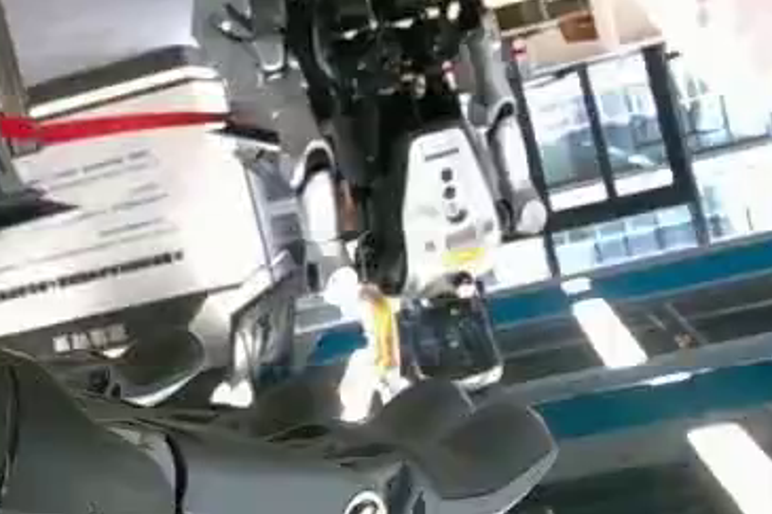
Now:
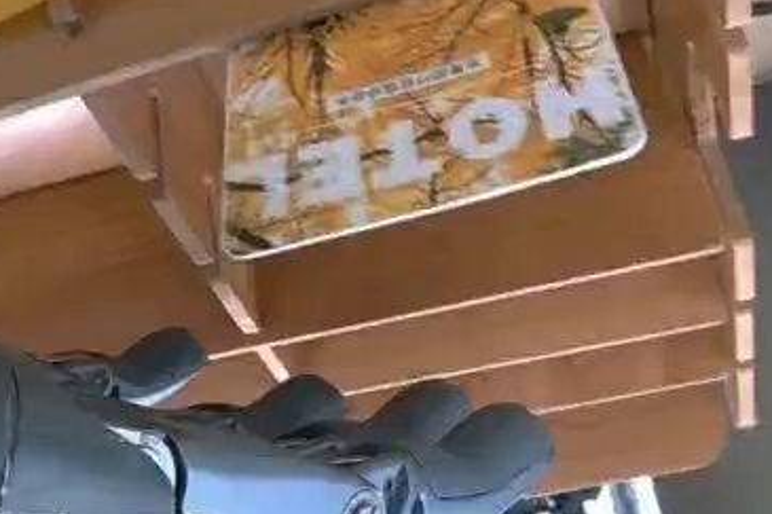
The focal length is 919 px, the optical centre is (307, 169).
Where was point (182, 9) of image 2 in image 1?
out of view
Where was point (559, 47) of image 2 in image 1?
out of view
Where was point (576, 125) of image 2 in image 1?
out of view
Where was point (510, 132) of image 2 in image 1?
out of view
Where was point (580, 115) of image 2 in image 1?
out of view
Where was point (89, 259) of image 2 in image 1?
out of view
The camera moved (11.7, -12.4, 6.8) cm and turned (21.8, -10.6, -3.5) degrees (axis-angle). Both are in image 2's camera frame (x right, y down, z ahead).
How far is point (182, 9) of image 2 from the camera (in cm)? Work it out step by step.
In image 1: out of view, so can't triangulate
Depth by eye ≈ 14.6 cm
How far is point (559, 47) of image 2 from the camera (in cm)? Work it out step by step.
In image 1: out of view, so can't triangulate
Depth by eye ≈ 12.1 cm
